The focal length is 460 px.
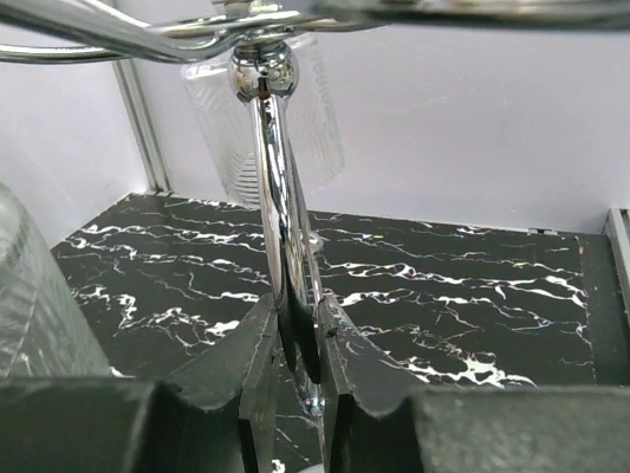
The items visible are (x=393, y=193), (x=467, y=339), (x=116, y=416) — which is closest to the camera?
(x=116, y=416)

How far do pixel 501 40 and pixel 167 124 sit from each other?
0.541 metres

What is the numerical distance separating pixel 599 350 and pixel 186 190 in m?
0.700

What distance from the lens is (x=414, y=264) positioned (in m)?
0.557

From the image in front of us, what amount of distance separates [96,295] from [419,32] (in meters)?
0.524

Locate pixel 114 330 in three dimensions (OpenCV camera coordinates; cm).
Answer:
(-22.6, 10.6, 50.8)

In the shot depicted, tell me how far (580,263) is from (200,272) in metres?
0.454

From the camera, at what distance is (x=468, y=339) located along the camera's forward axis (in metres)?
0.445

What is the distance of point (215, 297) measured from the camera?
1.776 ft

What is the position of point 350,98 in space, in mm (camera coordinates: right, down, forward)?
(50, -197, 664)

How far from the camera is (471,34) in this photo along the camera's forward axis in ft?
1.874

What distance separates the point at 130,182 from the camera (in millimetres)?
820

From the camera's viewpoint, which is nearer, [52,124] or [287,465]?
[287,465]

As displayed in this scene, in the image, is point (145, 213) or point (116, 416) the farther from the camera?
point (145, 213)

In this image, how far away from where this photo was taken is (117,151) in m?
0.784

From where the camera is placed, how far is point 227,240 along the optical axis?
64.6 centimetres

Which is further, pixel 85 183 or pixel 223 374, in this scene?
pixel 85 183

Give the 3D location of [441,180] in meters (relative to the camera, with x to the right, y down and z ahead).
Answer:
(0.184, -0.082, 0.679)

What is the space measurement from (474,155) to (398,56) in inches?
6.70

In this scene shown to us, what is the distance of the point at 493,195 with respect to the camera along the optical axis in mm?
664

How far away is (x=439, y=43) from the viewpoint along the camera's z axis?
0.588m

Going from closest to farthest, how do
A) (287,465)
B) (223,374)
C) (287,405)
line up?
(223,374) → (287,465) → (287,405)

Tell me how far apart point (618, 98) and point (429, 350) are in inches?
15.19
